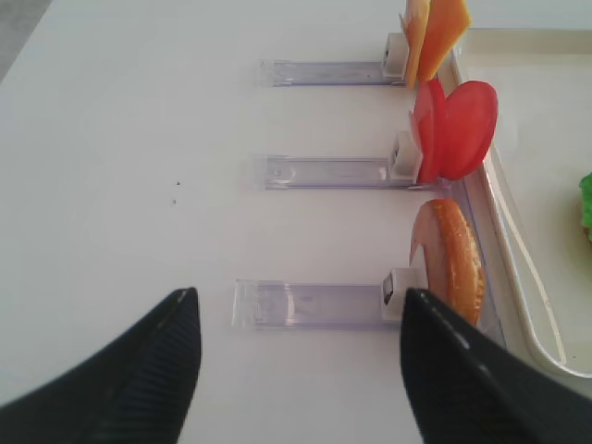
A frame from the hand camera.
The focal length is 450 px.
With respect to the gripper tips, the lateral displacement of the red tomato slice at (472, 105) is 13.5 cm to the right.
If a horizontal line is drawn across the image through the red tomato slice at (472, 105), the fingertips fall below it.
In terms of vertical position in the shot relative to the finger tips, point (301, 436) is further down.
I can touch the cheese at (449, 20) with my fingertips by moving 13.8 cm to the right, 7.2 cm up and 33.3 cm forward.
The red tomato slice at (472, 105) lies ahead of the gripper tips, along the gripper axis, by 24.6 cm.
